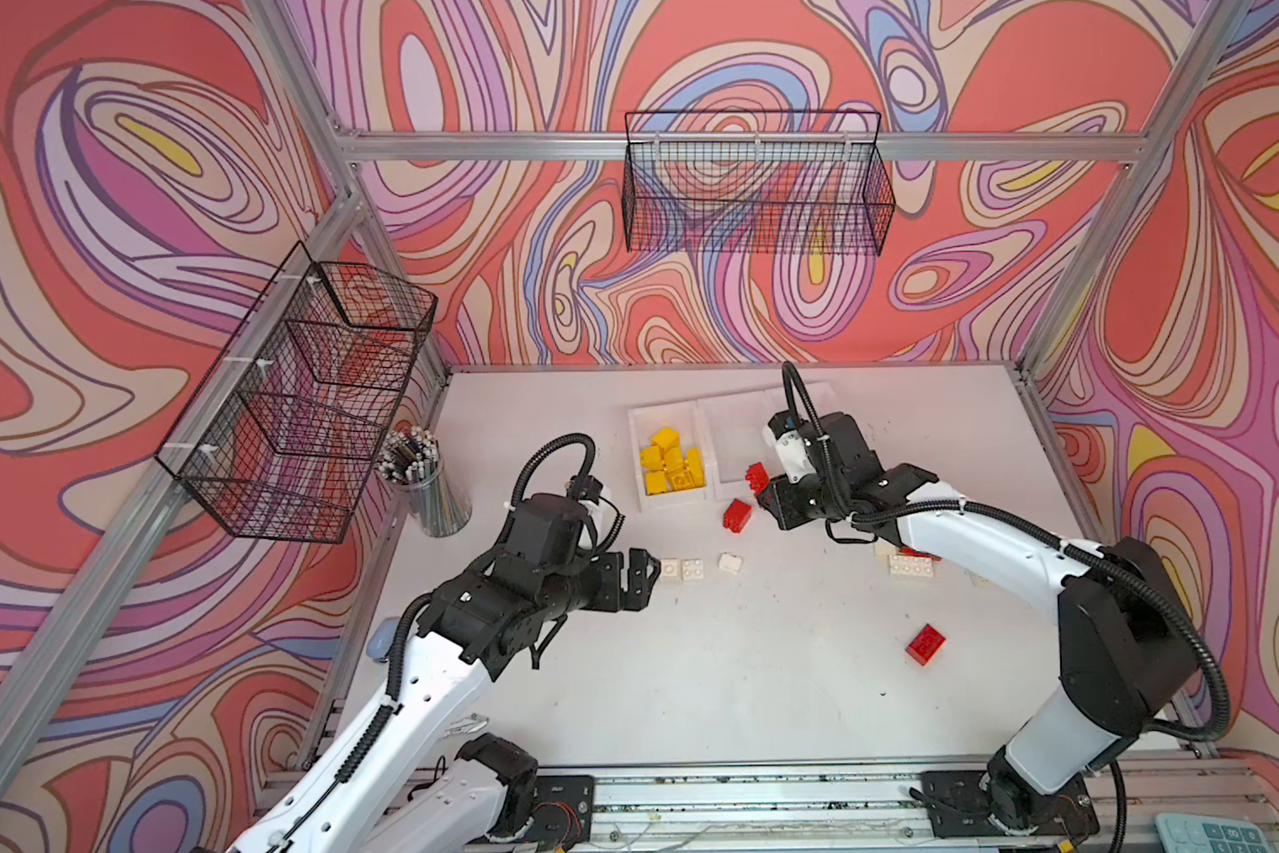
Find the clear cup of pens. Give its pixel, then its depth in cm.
(411, 460), 88.6 cm
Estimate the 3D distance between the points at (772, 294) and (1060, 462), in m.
0.62
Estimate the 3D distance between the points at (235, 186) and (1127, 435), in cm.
130.2
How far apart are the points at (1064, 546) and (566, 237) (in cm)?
89.5
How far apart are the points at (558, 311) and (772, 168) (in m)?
0.48
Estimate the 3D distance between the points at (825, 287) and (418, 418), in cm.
82.8
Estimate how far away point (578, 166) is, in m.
0.98
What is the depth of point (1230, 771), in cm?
79.1
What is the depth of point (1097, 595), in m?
0.46
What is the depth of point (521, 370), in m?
1.29
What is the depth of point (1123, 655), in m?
0.45
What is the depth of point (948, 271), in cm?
113.9
